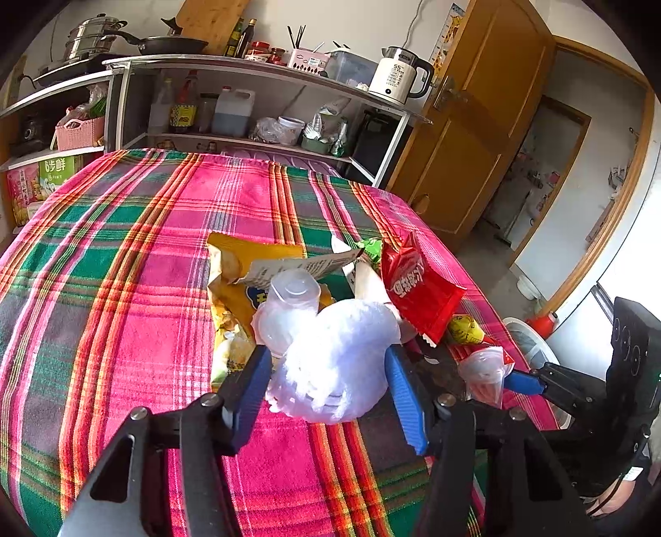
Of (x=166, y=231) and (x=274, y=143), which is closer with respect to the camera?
(x=166, y=231)

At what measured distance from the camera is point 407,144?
37.82 inches

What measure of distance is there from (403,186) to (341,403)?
1172 millimetres

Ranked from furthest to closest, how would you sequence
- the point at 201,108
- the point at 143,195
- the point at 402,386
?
the point at 201,108, the point at 143,195, the point at 402,386

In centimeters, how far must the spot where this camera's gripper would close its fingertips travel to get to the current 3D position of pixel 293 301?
3.1

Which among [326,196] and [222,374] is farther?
[326,196]

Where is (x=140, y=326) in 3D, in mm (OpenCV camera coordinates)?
(-116, 26, 126)

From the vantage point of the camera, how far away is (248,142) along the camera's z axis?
35.96 inches

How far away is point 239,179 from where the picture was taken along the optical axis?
319 mm

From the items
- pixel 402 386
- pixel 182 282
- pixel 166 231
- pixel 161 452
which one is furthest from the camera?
pixel 166 231

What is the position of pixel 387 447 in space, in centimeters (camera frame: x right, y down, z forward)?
(3.6, 9.5, 12.4)

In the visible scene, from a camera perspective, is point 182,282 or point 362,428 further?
point 182,282

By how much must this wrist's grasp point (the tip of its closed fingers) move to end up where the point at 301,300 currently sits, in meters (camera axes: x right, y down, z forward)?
(-0.013, -0.026, 0.002)

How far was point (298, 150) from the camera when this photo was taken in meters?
1.017

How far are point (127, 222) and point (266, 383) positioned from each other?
0.207 meters

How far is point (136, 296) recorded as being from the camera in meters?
0.138

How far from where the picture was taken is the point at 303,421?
12.2 cm

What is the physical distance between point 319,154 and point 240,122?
392 millimetres

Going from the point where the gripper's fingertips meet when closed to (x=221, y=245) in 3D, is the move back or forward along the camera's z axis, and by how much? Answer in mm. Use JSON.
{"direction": "forward", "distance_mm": 41}

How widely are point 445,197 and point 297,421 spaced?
4.547ft

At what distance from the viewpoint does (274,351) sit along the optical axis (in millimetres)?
143

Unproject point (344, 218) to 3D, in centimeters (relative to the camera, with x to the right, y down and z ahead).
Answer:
(2.3, -8.5, 32.1)

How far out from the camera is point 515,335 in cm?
39.2

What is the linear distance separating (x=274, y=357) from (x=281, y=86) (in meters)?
1.254

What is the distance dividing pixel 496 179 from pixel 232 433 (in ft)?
5.662

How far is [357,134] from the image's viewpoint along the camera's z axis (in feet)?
3.726

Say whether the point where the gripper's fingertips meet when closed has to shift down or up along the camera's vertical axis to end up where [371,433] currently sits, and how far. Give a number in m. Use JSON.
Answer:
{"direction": "down", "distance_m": 0.052}
